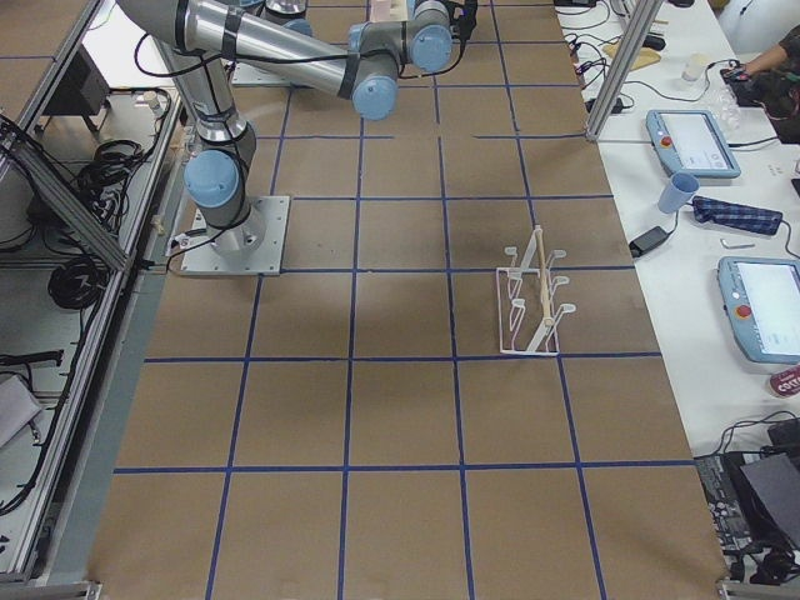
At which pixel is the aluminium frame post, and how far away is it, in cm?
(638, 28), 110.7 cm
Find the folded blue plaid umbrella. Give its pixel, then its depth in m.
(744, 216), 1.307 m
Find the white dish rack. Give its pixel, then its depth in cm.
(531, 316), 110.7 cm
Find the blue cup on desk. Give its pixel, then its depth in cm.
(680, 188), 130.1 cm
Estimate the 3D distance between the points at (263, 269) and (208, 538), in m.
0.606
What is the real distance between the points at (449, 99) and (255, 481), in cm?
124.8
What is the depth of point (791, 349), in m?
1.122
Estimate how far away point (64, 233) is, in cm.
198.8
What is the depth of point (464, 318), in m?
1.111
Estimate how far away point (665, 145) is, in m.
1.445
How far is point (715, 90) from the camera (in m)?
1.615
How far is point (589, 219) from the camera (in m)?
1.255
